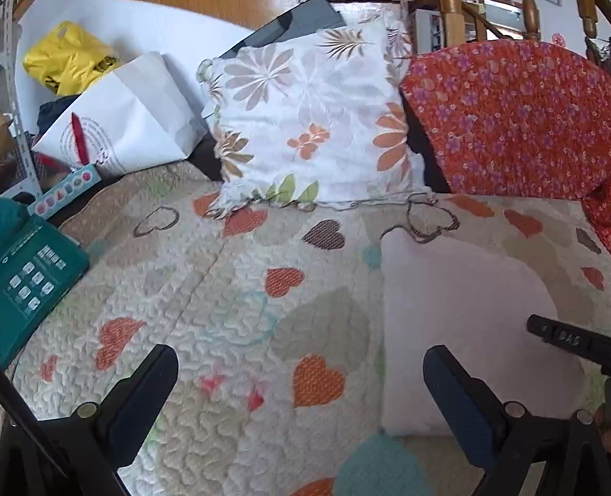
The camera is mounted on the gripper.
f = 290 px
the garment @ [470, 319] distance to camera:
9.9 inches
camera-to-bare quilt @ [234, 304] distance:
14.7 inches
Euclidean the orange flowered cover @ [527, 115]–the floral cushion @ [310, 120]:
18.8 inches
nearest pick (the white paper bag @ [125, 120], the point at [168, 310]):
the point at [168, 310]
